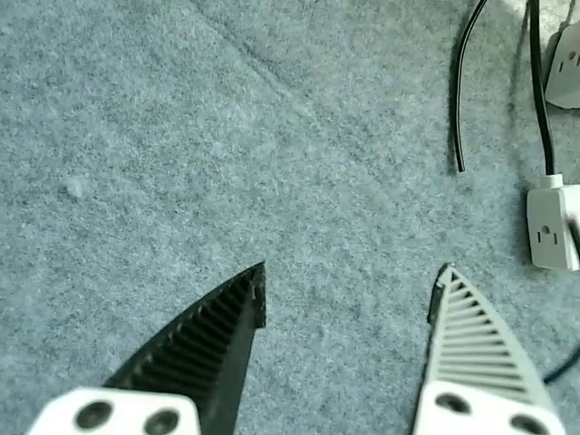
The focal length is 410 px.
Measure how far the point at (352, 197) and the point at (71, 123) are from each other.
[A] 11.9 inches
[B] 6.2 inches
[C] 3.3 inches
B
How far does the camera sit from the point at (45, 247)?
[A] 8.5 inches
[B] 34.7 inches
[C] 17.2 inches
A
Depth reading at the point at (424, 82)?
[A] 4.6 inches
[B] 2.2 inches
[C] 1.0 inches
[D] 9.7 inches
D
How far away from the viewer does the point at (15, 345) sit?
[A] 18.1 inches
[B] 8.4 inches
B
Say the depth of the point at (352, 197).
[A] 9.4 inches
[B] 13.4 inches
A
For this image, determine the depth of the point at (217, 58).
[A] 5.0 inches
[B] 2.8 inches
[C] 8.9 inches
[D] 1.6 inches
C
